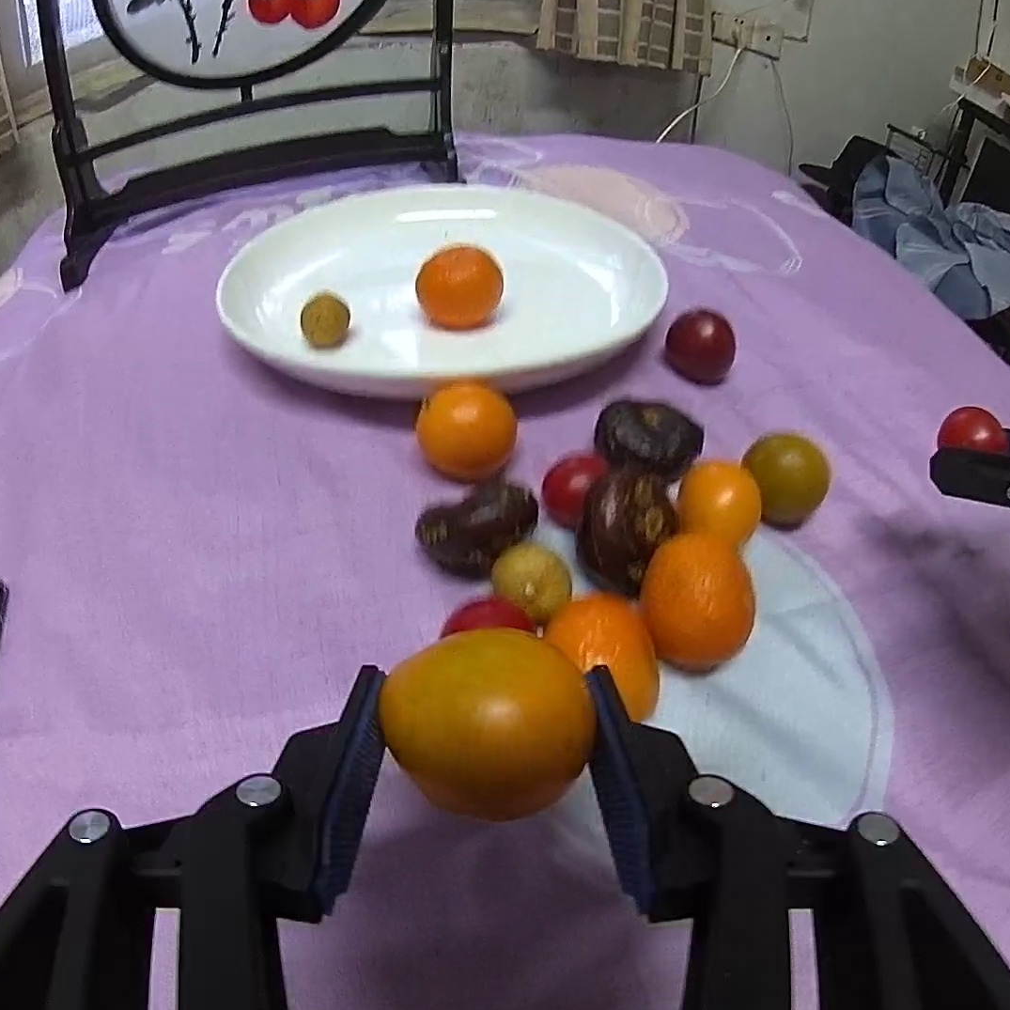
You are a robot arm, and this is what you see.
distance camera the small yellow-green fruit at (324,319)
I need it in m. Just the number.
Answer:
0.266
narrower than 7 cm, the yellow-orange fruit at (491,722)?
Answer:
Yes.
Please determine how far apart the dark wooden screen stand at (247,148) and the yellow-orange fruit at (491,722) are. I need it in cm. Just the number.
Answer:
52.9
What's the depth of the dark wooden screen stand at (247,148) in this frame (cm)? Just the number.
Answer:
39.6
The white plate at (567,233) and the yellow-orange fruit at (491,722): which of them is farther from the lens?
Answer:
white plate
